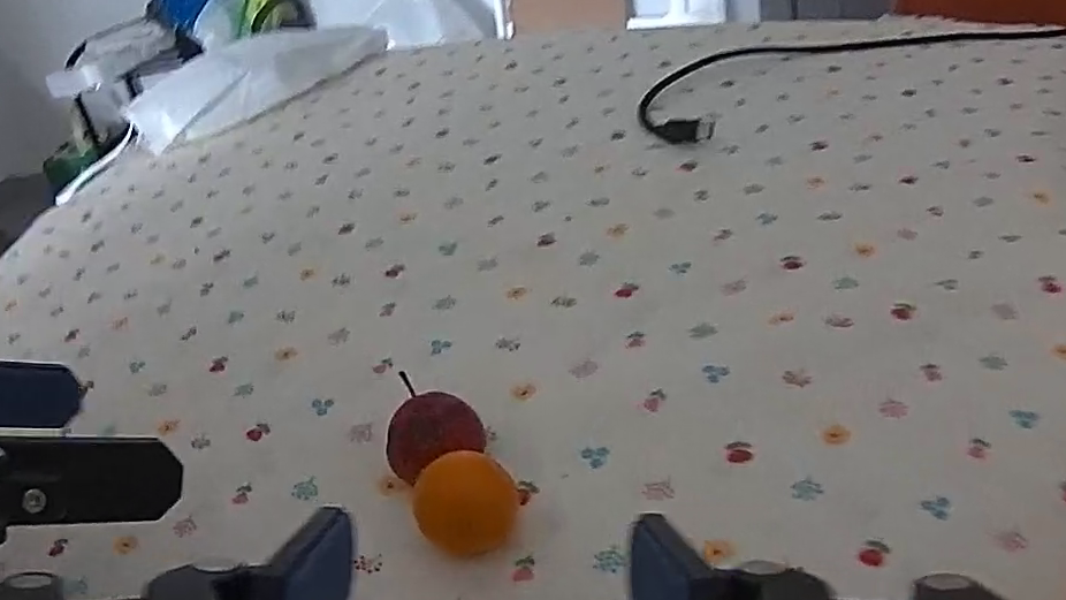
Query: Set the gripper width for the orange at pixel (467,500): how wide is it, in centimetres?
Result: 2.5 cm.
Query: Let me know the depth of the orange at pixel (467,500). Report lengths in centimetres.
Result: 19.2 cm.
